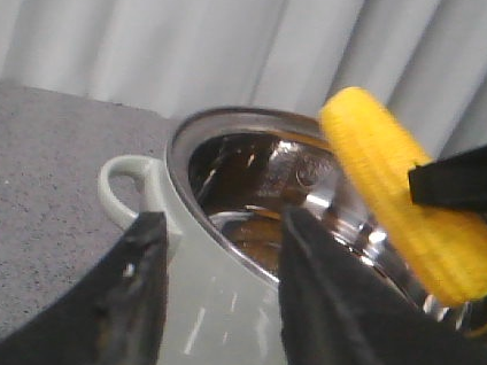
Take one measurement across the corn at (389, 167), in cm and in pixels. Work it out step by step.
Actual span: about 14.9 cm
Endpoints: (335, 95), (485, 295)
Span in the image = sqrt((485 - 335)^2 + (295 - 95)^2) = 250 px
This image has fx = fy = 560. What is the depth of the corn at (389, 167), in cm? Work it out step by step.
Depth = focal length * actual span / span in the image = 560 * 14.9 / 250 = 33.4 cm
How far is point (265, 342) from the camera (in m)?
0.27
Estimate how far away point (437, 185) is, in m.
0.32
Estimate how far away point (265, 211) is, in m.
0.45
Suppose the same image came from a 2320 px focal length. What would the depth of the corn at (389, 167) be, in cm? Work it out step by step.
Depth = focal length * actual span / span in the image = 2320 * 14.9 / 250 = 138.3 cm
